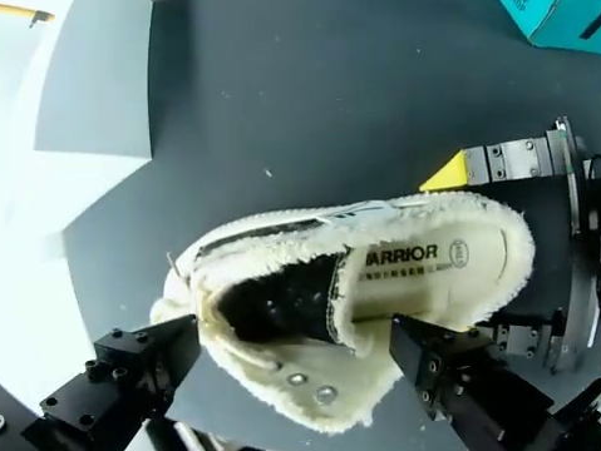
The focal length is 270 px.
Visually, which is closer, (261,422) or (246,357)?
(246,357)

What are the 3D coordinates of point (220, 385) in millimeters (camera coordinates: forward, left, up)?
(249, 89, -180)

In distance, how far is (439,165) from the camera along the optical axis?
15.8cm

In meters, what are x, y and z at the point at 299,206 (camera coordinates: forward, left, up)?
(0.196, 0.001, 0.014)

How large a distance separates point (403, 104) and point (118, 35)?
12.94 inches

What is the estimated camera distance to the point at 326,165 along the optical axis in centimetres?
18.6

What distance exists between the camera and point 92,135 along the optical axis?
181 mm

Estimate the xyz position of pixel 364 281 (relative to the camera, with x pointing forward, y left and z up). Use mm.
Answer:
(160, -40, -35)

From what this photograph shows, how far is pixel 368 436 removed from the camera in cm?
19.0

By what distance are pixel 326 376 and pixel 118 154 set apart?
260 mm

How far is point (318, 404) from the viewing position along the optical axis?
0.105 m

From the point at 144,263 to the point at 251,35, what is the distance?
0.899 feet

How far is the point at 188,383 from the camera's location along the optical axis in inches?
10.72

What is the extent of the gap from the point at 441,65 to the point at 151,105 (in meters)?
0.296

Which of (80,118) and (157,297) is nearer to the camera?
(80,118)

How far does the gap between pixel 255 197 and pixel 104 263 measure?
291 millimetres

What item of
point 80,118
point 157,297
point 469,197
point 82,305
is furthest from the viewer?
point 82,305

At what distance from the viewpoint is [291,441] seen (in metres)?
0.223

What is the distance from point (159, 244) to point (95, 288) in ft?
0.755

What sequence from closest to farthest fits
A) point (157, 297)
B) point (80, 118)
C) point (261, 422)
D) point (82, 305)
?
point (80, 118) → point (261, 422) → point (157, 297) → point (82, 305)

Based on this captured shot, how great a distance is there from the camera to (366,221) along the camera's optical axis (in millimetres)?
115

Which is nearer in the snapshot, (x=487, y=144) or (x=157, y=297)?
(x=487, y=144)

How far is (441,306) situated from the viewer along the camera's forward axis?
142mm
